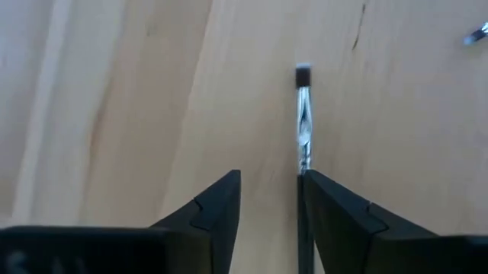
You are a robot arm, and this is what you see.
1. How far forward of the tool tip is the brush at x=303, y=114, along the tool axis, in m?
0.020 meters
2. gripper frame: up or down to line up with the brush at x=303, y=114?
up
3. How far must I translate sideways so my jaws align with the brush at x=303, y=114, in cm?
1.7 centimeters to the right
